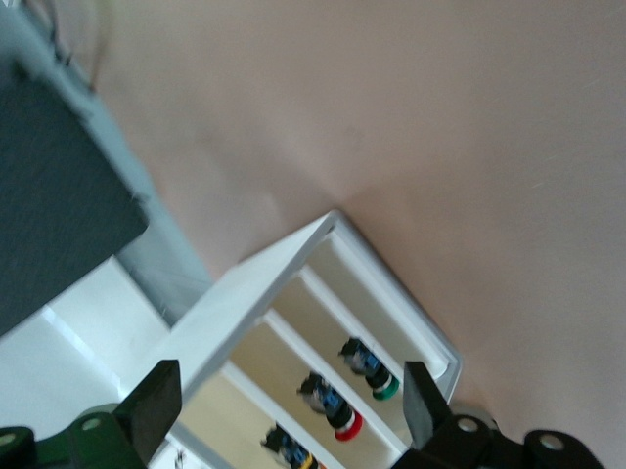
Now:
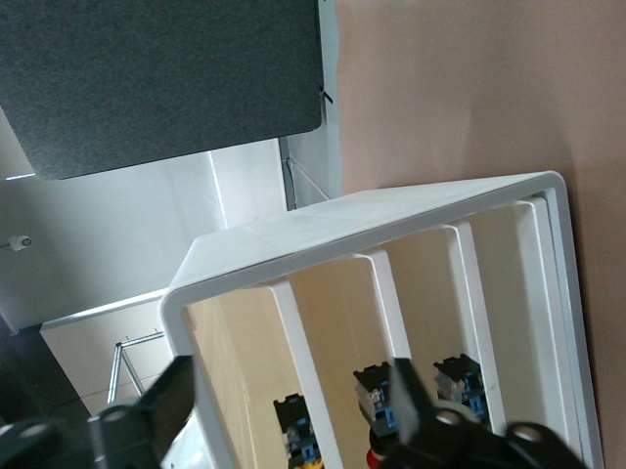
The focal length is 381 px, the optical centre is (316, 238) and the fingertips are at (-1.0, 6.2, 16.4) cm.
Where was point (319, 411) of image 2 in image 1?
[292, 425]
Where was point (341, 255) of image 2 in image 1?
[250, 326]
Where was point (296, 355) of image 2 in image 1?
[259, 400]
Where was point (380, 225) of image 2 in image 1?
[261, 296]
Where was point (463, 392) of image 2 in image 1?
[361, 358]
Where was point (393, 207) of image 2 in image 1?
[260, 278]
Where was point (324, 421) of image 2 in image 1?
[298, 428]
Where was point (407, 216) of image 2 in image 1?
[273, 280]
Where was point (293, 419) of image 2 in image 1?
[279, 441]
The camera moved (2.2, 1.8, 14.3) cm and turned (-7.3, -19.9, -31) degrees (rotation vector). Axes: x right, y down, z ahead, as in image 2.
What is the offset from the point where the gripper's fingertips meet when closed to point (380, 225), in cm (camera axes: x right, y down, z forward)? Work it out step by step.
Same point in image 1: (261, 296)
Lens distortion: small
Corrected for the turn = (261, 296) rotated by (7.3, 19.9, 31) degrees = (379, 248)
Disparity in y = 248 - 225 = 23 px
Pixels from centre = 248 - 238 = 10 px
Depth = (focal length × move down - pixels from centre × move ahead) / disparity = (381 × 1.8 - 10 × 14.3) / 23 = (685.8 - 143) / 23 = 542.8 / 23 = 23.6 cm
Right of the camera = (x - centre x) × depth / focal length = (380 - 316) × 23.6 / 381 = 4.0 cm
Down from the camera = (y - centre y) × depth / focal length = (225 - 238) × 23.6 / 381 = -0.8 cm
From the fingertips = (right, down, depth) - fingertips = (4.0, -0.8, 23.6) - (-1.0, 6.2, 16.4) = (5.0, -7.0, 7.2) cm
Between the fingers? no
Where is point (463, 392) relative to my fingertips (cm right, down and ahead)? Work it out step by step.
Same point in image 1: (361, 358)
Lens distortion: small
Corrected for the turn = (361, 358) rotated by (7.3, 19.9, 31) degrees = (434, 357)
Disparity in y = 357 - 392 = -35 px
Pixels from centre = 357 - 238 = 119 px
Depth = (focal length × move down - pixels from centre × move ahead) / disparity = (381 × 1.8 - 119 × 14.3) / (-35) = (685.8 - 1701.7) / (-35) = -1015.9 / (-35) = 29.0 cm
Right of the camera ≈ 11.3 cm
Down from the camera ≈ 11.8 cm
From the fingertips = (right, down, depth) - fingertips = (11.3, 11.8, 29.0) - (-1.0, 6.2, 16.4) = (12.3, 5.6, 12.6) cm
Between the fingers? no
